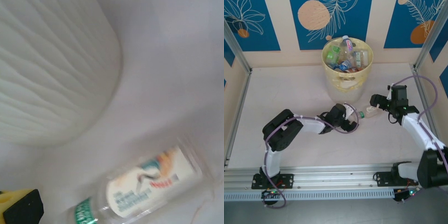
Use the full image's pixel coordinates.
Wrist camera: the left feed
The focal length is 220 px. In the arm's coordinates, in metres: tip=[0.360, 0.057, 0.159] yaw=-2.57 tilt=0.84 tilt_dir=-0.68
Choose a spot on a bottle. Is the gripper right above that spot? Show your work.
Bottle: at (141, 192)
Where the gripper would land: (187, 197)
Gap right in the image: about -0.030 m
Gap up in the image: about 0.004 m
Image right, in the arm's axes = (cos(yaw), sin(yaw)) = (cos(-2.57), sin(-2.57)) = (-0.841, -0.541)
Image up, in the arm's axes = (-sin(yaw), cos(yaw)) = (0.541, -0.841)
Move = gap right * image right + gap up * image up = -0.030 * (-0.841, -0.541) + 0.004 * (0.541, -0.841) = (0.027, 0.013) m
New position = tip + move = (0.360, 0.057) + (0.027, 0.013) = (0.387, 0.070) m
Length of the move = sqrt(0.027^2 + 0.013^2) = 0.030 m
Lined up (within 0.02 m)? 0.030 >= 0.02, so no
